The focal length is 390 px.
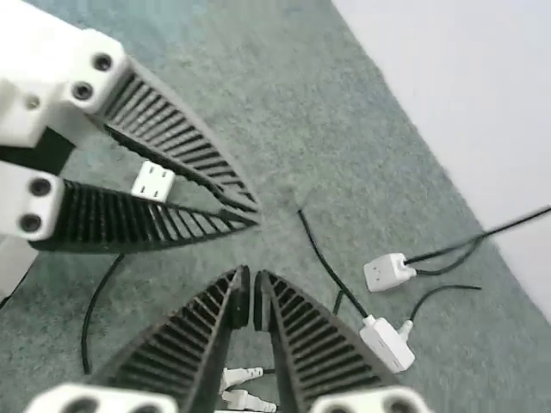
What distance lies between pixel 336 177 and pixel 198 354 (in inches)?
15.75

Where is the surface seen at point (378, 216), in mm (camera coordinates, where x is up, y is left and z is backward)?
(-11, -114, -470)

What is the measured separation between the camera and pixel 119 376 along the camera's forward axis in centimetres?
7.6

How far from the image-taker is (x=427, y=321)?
0.43 m

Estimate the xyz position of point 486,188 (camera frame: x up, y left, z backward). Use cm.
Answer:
(2.5, -27.0, -51.9)

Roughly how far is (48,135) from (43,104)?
12mm

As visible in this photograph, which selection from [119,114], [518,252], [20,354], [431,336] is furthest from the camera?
[518,252]

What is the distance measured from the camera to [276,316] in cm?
10.4

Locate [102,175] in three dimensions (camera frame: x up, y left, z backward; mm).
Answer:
(30, 169, -361)

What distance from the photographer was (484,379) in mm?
428

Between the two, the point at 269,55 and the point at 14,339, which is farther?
the point at 269,55

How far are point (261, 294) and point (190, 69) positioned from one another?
0.40 m

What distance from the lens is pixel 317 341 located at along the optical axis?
3.68 inches

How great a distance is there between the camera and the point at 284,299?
113 mm

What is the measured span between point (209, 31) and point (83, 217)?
43.6 centimetres

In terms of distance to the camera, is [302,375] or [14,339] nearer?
[302,375]

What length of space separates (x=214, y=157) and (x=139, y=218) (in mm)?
32

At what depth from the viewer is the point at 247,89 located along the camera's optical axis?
1.555ft

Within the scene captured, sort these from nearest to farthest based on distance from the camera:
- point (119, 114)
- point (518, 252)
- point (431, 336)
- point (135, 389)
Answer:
point (135, 389)
point (119, 114)
point (431, 336)
point (518, 252)

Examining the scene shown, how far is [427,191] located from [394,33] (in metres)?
0.23

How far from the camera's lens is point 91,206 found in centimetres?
12.0

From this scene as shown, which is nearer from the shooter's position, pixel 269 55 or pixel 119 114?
pixel 119 114

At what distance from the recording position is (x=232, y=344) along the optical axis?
34.2 centimetres
